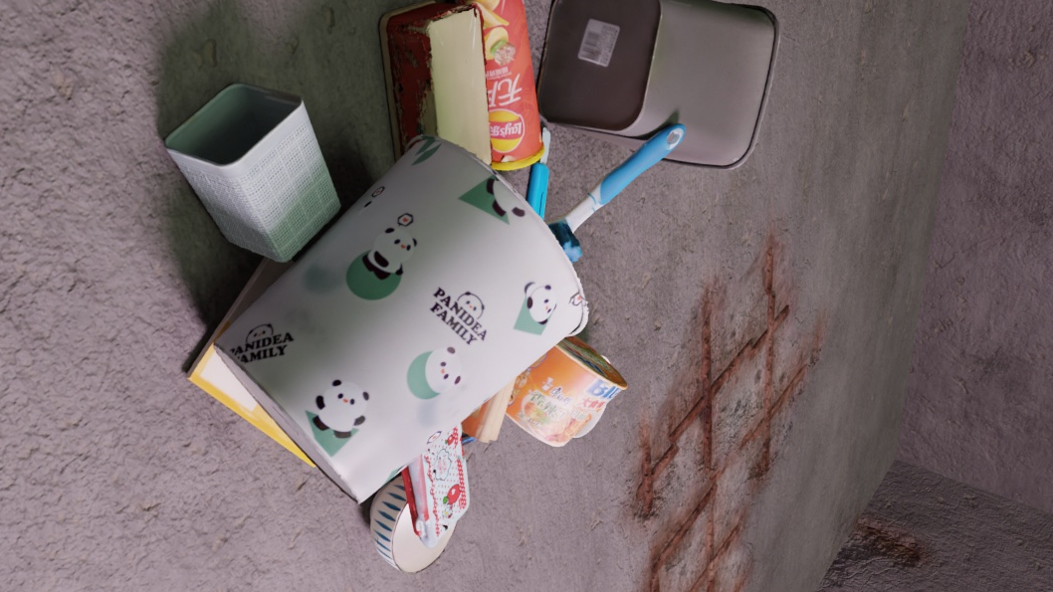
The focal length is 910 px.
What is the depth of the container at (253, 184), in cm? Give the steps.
Edge pixels: (215, 96), (312, 238)
Real size ≈ 14.1 cm
Size in pixels = √((312 − 215)² + (238 − 96)²) = 172 px
Depth = focal length × real size ÷ size in pixels = 910 × 14.1 ÷ 172 = 74.6 cm
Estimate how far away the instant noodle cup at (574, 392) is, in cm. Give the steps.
Edge pixels: (598, 352), (529, 434)
Real size ≈ 13.3 cm
Size in pixels = √((598 − 529)² + (434 − 352)²) = 107 px
Depth = focal length × real size ÷ size in pixels = 910 × 13.3 ÷ 107 = 113.1 cm
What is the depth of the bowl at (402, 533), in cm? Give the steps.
Edge pixels: (371, 501), (440, 556)
Real size ≈ 10.2 cm
Size in pixels = √((440 − 371)² + (556 − 501)²) = 88 px
Depth = focal length × real size ÷ size in pixels = 910 × 10.2 ÷ 88 = 105.5 cm
